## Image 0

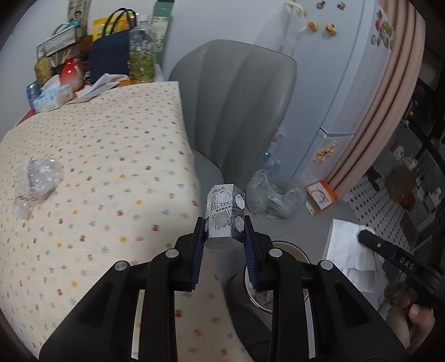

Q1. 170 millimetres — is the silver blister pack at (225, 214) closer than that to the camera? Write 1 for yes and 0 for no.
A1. 1

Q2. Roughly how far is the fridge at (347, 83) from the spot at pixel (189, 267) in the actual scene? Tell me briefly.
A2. Estimated: 897 millimetres.

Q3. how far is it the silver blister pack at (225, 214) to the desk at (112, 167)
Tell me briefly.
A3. Straight line: 185 millimetres.

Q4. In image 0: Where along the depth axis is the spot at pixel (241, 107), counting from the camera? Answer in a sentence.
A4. I'd say 507 millimetres.

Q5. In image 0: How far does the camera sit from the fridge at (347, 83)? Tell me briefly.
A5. 540 millimetres from the camera.

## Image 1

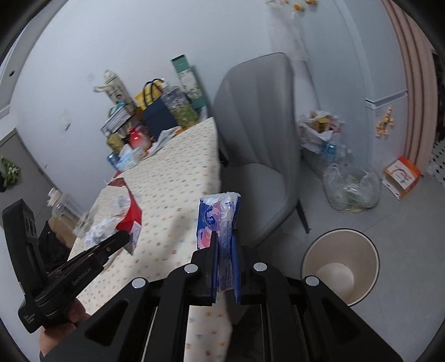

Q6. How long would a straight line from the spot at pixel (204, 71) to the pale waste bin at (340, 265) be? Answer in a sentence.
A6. The distance is about 1232 millimetres.

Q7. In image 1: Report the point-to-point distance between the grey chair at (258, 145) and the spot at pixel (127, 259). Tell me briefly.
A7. Approximately 659 millimetres.

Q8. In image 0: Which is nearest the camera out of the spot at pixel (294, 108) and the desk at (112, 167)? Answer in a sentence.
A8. The closer one is the desk at (112, 167).

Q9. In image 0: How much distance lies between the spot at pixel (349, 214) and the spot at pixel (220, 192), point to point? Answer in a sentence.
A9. They're about 1575 millimetres apart.

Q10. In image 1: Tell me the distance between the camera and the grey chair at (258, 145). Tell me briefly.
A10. Approximately 725 millimetres.

